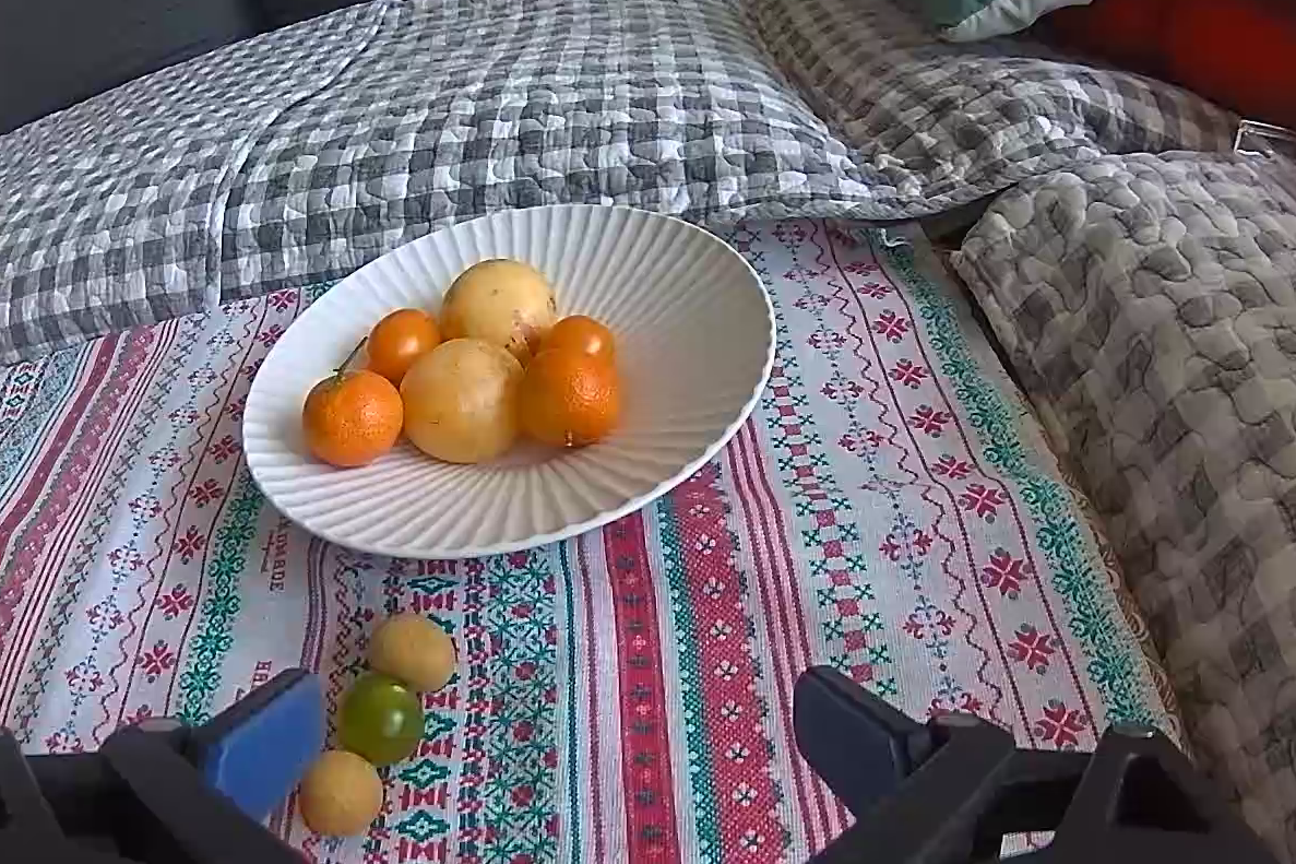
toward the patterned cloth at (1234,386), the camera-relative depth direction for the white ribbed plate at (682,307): closer
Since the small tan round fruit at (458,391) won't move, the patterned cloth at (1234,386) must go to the left in the image to meet it.
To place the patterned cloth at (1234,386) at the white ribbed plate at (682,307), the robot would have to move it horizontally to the left in the image.
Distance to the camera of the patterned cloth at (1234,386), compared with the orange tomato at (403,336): closer.
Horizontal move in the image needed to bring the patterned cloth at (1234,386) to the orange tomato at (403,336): left.
